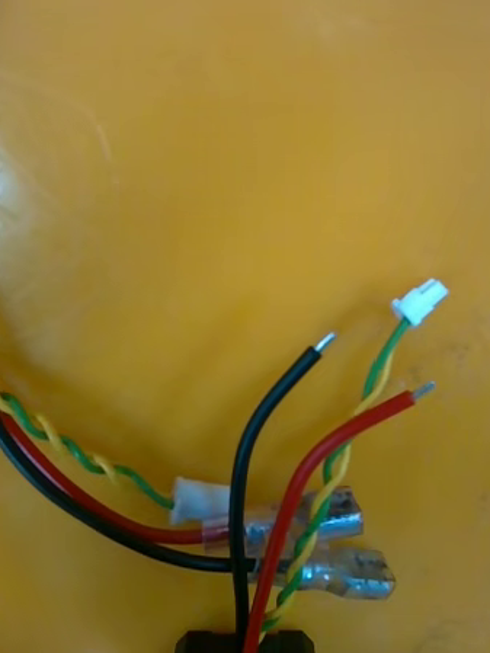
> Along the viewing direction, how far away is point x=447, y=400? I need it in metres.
It's roughly 0.078 metres from the lens.
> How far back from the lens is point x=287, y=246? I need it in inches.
2.7 inches, roughly.
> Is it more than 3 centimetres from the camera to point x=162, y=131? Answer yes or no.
yes
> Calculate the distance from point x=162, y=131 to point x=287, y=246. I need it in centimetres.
1.9 centimetres or so.
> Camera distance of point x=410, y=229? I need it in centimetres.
Estimated at 6.9 centimetres.
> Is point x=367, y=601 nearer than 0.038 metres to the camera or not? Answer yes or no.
no
